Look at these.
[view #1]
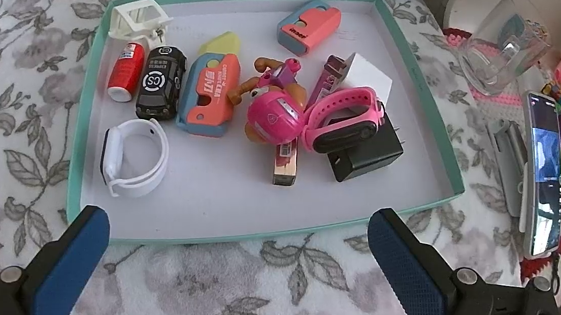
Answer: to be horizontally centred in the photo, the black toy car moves right.
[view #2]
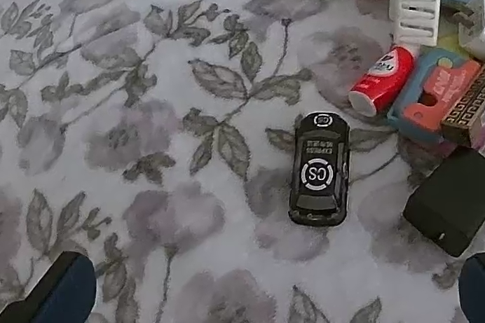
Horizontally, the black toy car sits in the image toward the right.
